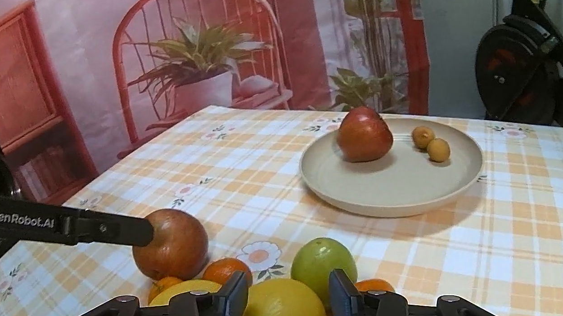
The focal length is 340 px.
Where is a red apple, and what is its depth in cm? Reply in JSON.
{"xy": [364, 139], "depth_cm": 34.8}
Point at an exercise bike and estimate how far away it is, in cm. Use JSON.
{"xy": [542, 64], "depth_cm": 87.5}
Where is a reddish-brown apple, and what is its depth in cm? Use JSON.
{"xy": [170, 244], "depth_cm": 25.3}
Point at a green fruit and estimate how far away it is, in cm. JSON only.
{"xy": [323, 262], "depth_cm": 21.0}
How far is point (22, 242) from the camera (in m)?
0.403
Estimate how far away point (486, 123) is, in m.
0.421
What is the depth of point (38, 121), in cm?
59.5
